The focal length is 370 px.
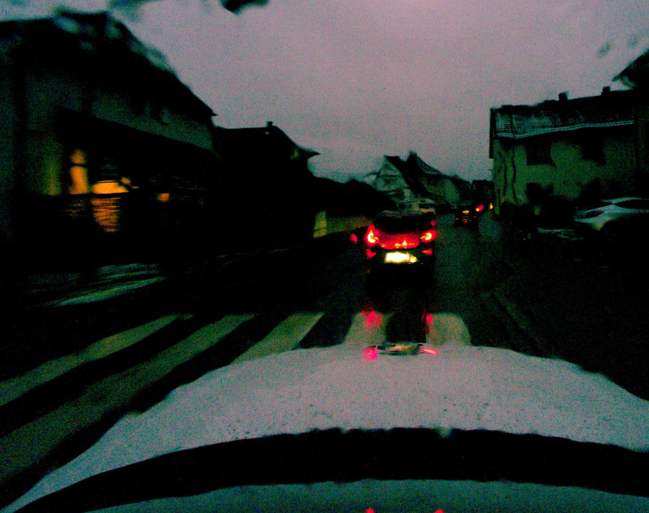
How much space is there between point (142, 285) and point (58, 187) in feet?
26.4

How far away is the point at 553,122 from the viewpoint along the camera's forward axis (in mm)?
21489

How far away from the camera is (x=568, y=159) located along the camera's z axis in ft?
68.4

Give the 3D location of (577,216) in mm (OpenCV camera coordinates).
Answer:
(8433, -1209, 10854)

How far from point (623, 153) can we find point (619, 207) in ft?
47.2

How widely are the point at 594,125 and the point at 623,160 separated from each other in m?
2.83

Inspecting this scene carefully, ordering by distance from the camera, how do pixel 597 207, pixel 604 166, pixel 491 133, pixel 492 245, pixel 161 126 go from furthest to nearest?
pixel 491 133 > pixel 604 166 > pixel 161 126 > pixel 492 245 > pixel 597 207

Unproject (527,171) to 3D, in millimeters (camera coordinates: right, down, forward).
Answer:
(13665, -5453, 22118)

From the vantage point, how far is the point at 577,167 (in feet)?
67.8

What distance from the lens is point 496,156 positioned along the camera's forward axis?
27.0 m

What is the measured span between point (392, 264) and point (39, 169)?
12375mm

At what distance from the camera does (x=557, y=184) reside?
21.4 meters

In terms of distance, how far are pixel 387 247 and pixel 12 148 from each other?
42.1 feet

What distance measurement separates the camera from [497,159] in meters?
25.8

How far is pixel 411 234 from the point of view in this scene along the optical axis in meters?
7.68

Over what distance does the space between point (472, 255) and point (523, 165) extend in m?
15.7

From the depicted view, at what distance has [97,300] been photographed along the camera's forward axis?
24.7 ft

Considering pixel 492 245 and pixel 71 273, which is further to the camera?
pixel 492 245

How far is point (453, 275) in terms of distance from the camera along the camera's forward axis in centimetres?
773

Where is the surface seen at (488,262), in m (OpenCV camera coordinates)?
(4.38, 0.21, 9.22)

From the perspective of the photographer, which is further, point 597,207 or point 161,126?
point 161,126

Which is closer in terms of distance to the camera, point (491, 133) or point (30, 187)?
point (30, 187)

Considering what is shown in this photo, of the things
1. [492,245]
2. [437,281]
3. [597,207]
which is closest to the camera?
[437,281]
